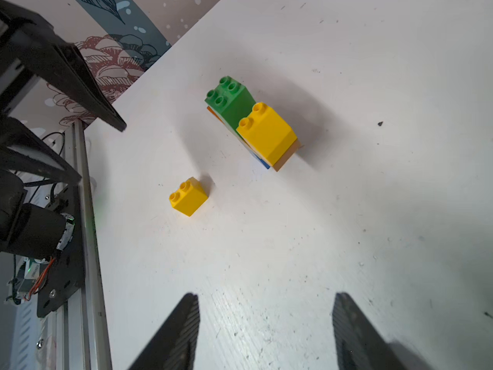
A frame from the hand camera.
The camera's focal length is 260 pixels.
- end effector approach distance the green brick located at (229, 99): 16.2 cm.
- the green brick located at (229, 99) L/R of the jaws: Left.
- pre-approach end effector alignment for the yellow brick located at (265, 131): 0.1 cm right / 1.2 cm up.
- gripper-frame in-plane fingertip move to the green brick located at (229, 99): 3.1 cm left / 2.9 cm up.
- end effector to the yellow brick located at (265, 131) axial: 13.2 cm.
